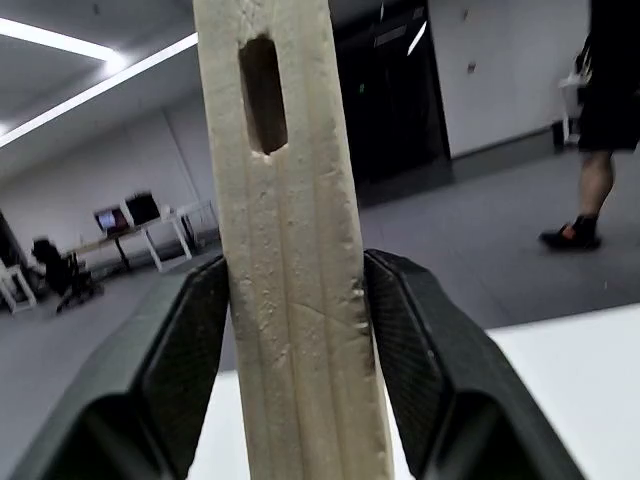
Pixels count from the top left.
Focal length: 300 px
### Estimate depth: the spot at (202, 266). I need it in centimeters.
8.1

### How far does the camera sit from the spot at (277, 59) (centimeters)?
8.8

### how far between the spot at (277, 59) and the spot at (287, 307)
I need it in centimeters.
7.2

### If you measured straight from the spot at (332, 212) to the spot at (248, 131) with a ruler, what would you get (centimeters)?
3.5

